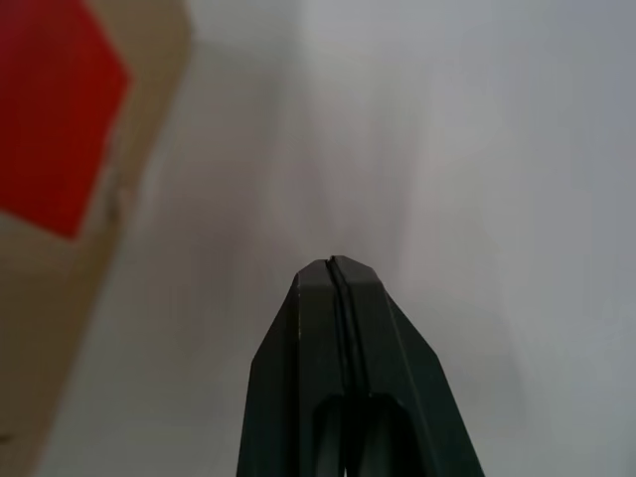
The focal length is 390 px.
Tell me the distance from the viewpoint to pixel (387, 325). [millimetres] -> 66 mm
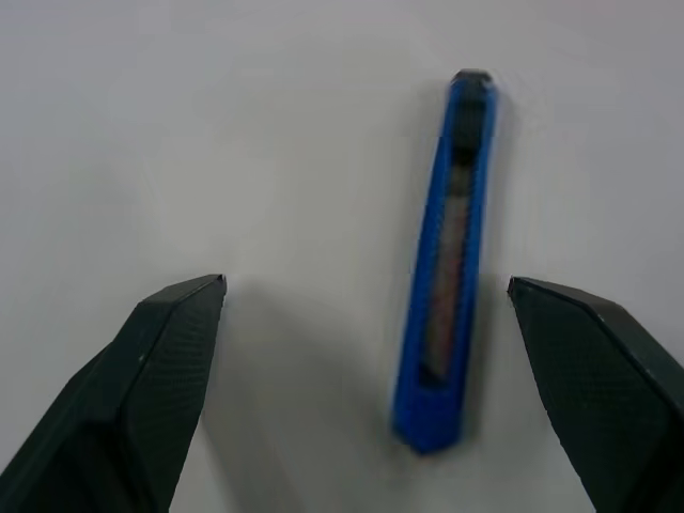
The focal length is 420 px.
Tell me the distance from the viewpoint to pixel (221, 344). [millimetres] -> 100 mm
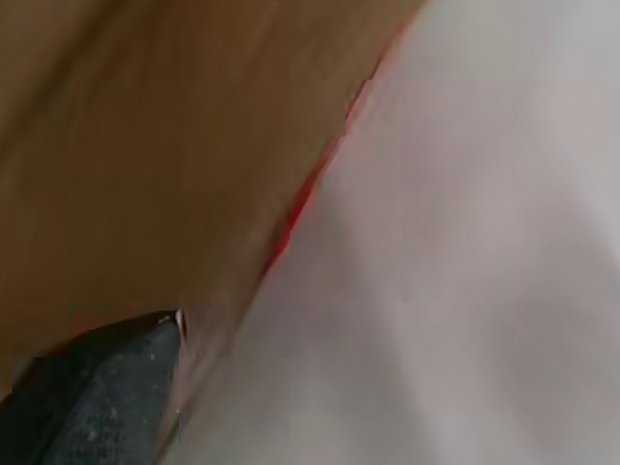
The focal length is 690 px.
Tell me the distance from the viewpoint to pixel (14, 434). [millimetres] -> 66 mm
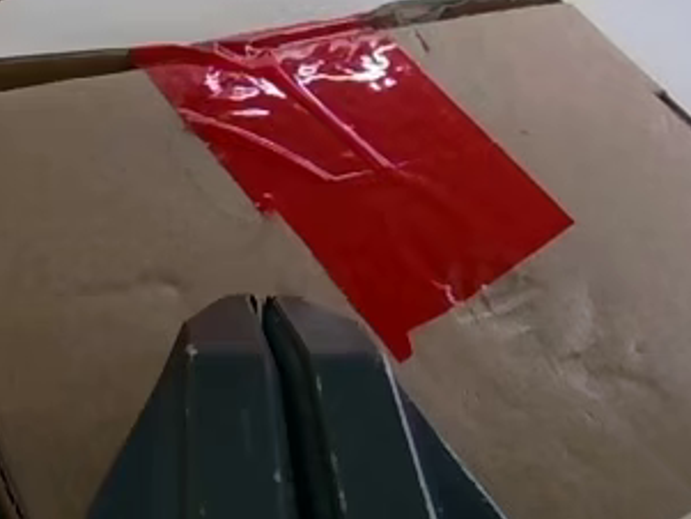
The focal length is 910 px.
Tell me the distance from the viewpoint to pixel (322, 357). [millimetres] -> 80 mm
